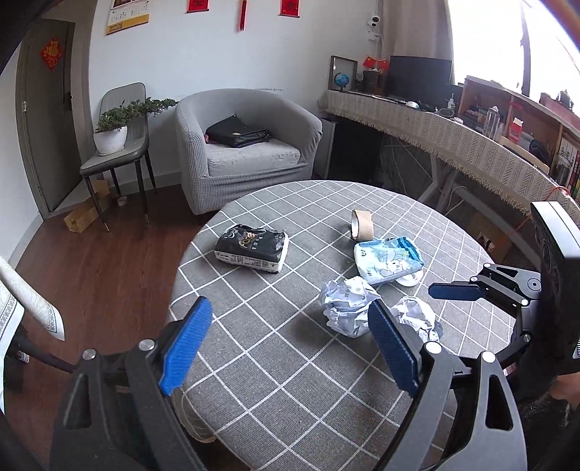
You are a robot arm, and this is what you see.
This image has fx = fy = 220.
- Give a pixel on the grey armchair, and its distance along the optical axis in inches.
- (253, 161), 38.7 in
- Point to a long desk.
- (453, 134)
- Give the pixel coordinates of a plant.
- (116, 134)
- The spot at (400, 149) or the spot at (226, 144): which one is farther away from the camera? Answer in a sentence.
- That would be the spot at (400, 149).
